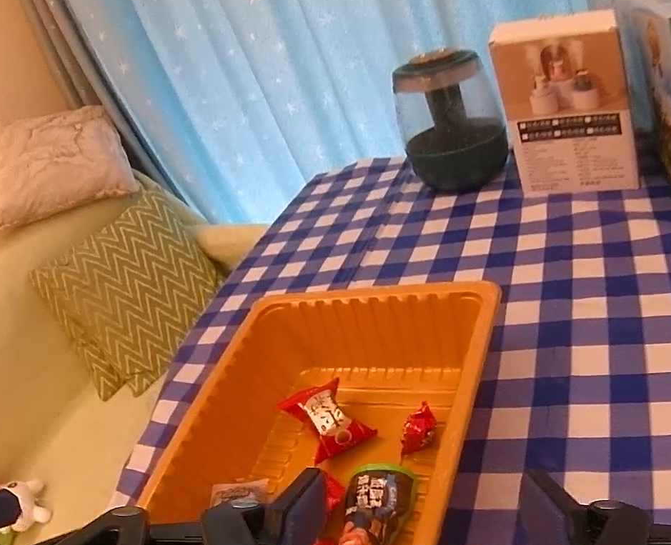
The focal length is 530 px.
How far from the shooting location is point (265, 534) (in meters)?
0.086

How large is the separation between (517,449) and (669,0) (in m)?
0.442

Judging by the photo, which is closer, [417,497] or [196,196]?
[417,497]

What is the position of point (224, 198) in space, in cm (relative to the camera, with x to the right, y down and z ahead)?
(-31.5, -21.2, 149.0)

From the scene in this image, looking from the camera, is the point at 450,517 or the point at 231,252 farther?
the point at 231,252

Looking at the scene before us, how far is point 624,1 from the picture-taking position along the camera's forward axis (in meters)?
0.496

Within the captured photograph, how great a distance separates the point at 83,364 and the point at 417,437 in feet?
3.926

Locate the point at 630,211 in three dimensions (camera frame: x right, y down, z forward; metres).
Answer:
(0.295, -0.071, 0.485)

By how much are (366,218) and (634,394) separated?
42.0 cm

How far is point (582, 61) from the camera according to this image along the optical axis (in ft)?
1.516

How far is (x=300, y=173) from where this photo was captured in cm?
125.2

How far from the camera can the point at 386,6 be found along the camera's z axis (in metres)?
0.847

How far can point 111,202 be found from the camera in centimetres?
132.6

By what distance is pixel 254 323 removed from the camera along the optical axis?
453 mm

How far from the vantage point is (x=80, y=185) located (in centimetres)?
127.8

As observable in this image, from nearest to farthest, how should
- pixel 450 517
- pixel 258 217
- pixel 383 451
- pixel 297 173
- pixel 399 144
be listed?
pixel 450 517
pixel 383 451
pixel 399 144
pixel 297 173
pixel 258 217

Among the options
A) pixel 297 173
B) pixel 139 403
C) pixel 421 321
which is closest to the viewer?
pixel 421 321

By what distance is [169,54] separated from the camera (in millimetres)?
1214

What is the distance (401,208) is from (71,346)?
39.92 inches

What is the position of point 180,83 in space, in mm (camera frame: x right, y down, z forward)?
(-401, -481, 1260)

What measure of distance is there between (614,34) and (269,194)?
41.02 inches

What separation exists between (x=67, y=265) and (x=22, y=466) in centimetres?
52.3

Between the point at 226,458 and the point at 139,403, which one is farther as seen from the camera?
the point at 139,403
